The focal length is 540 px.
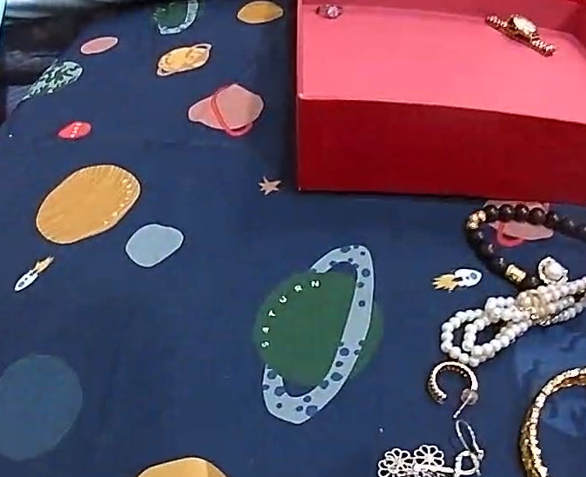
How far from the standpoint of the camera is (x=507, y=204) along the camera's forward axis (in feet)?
0.76

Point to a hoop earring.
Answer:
(456, 381)

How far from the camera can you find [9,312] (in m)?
0.20

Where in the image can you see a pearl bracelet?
(516, 318)

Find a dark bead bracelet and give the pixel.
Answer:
[542,238]

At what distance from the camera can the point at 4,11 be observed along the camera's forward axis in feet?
1.26

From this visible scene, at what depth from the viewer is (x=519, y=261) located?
0.21 metres

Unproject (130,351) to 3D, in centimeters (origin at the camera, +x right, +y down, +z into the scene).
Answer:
(-5.9, 3.9, 18.5)

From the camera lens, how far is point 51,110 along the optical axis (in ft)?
1.01

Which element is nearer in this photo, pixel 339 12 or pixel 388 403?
pixel 388 403

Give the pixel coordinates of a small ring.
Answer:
[330, 11]

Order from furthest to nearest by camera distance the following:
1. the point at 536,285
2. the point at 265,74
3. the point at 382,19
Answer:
1. the point at 382,19
2. the point at 265,74
3. the point at 536,285

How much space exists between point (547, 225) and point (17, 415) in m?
0.24

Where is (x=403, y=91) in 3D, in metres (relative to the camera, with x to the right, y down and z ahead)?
(0.064, -0.088, 0.305)

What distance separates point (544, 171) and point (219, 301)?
0.15 metres

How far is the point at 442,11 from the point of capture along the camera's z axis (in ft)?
1.30

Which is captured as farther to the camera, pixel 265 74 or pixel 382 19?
pixel 382 19

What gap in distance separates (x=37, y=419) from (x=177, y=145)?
6.11 inches

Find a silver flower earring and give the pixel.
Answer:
(429, 473)

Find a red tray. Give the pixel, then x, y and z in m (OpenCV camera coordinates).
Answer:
(516, 185), at (0.101, -0.027, 0.231)

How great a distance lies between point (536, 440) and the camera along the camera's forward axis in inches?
5.99

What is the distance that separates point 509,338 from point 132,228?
0.532ft

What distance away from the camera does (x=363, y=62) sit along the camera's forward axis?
0.33 metres
